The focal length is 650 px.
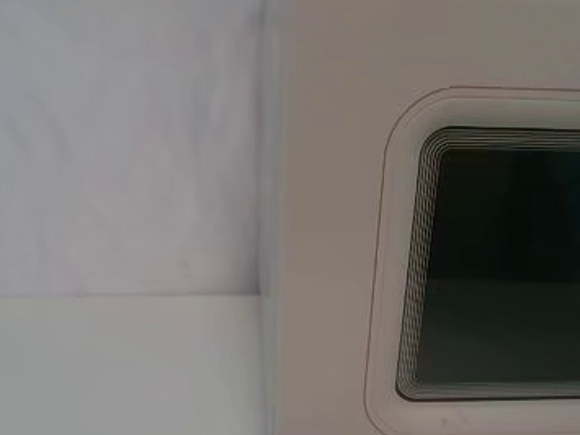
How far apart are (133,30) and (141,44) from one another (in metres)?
0.01

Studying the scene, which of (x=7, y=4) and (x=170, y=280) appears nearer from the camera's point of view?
(x=7, y=4)

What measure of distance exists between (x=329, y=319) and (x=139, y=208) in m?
0.31

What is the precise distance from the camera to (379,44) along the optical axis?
23.4 cm

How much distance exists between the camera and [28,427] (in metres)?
0.40

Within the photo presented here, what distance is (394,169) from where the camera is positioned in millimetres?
250

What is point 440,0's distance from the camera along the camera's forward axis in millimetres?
230

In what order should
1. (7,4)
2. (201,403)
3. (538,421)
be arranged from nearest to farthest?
(538,421) < (201,403) < (7,4)

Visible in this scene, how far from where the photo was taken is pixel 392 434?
29.6 cm

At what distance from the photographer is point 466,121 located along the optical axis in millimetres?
245

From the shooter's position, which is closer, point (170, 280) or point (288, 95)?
point (288, 95)

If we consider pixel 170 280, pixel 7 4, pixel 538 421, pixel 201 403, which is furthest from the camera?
pixel 170 280

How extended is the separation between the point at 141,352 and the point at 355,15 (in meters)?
0.33

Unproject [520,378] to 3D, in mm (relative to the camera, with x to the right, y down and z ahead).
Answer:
(107, 74, 293)

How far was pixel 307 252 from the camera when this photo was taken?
0.26m

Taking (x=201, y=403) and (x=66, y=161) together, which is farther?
(x=66, y=161)

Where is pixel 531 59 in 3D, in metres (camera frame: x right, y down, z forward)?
(0.088, -0.057, 0.238)

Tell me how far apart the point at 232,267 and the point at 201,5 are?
216 mm

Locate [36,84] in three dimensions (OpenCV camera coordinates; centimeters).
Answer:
(-19.3, -10.1, 50.6)

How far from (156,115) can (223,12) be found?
0.09m

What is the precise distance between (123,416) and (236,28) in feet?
0.97

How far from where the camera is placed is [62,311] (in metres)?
0.53

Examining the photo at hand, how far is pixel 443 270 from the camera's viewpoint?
27.1 centimetres
